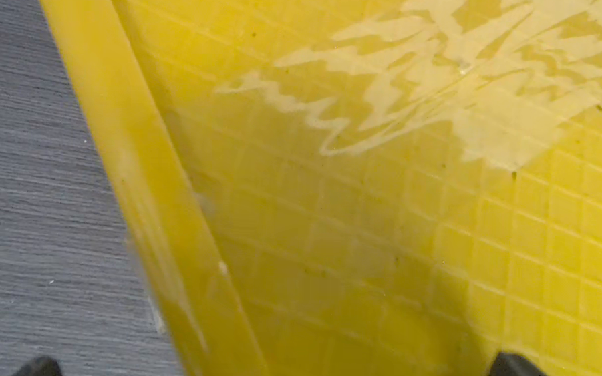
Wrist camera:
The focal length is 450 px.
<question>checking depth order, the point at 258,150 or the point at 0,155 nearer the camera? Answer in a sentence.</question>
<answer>The point at 258,150 is closer to the camera.</answer>
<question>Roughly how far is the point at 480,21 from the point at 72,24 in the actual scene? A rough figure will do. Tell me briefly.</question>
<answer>Around 10 centimeters, point to point.</answer>
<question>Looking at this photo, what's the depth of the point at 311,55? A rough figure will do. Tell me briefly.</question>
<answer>11 centimeters or so.</answer>
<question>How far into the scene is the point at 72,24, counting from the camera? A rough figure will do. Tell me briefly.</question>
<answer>Roughly 9 centimeters from the viewpoint.</answer>
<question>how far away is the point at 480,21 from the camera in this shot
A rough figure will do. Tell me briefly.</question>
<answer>Looks like 12 centimeters.</answer>
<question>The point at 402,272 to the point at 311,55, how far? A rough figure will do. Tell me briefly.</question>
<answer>Around 5 centimeters.</answer>
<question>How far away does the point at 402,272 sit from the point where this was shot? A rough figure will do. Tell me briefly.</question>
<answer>Roughly 10 centimeters.</answer>
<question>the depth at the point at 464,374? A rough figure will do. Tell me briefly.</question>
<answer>Maybe 10 centimeters.</answer>
